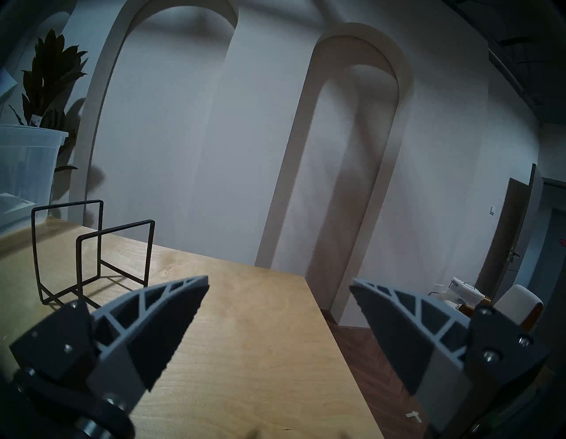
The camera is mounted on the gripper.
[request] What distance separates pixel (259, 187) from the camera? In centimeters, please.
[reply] ~135.2 centimeters
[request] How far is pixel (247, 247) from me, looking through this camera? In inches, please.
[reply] ~56.2 inches
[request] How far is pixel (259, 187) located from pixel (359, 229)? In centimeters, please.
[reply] ~92.8 centimeters
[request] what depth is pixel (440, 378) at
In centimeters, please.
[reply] ~5.6 centimeters
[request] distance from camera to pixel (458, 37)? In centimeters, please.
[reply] ~132.8 centimeters
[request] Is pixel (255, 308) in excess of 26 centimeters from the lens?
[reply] Yes
